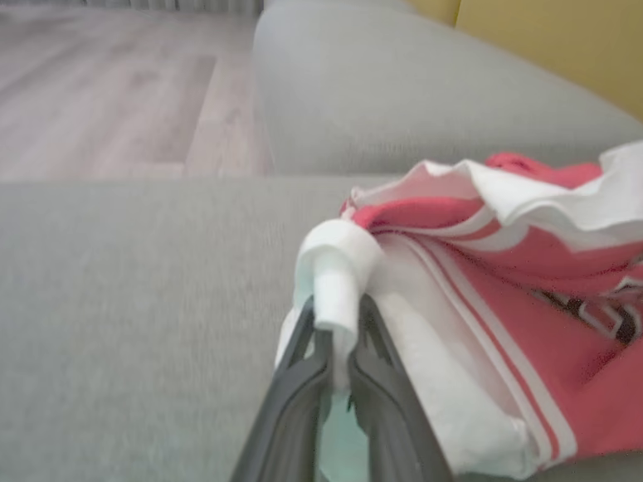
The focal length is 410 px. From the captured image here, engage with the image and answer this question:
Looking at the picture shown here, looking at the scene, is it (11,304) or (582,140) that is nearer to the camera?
(11,304)

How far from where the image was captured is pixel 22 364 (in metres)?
0.155

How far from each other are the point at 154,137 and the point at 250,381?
124.5 cm

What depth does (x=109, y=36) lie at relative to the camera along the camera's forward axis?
2.251m

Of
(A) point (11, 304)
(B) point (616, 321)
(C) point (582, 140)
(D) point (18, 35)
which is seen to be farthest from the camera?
(D) point (18, 35)

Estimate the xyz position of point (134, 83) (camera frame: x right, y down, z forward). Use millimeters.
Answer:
(-721, -608, 1635)

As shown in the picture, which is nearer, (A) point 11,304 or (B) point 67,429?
(B) point 67,429

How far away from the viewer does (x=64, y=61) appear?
180.0cm

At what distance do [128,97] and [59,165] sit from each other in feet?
1.752

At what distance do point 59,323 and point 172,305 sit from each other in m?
0.047

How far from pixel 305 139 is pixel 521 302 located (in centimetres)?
48.1

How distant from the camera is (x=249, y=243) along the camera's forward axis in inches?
8.99

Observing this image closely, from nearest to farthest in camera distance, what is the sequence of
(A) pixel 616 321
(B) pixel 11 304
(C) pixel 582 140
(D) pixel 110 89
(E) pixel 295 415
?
(E) pixel 295 415 → (A) pixel 616 321 → (B) pixel 11 304 → (C) pixel 582 140 → (D) pixel 110 89

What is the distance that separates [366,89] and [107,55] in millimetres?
1809

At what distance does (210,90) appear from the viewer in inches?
64.40

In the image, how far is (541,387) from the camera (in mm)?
118

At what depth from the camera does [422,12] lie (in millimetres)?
1648

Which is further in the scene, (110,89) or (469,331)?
(110,89)

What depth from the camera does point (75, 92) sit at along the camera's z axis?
1.501 m

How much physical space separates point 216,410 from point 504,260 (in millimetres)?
112

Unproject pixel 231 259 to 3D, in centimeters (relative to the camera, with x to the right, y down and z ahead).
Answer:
(-4.7, 1.0, 21.4)

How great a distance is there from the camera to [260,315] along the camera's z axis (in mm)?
180

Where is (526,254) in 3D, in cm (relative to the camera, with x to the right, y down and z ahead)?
(6.7, 0.4, 13.0)
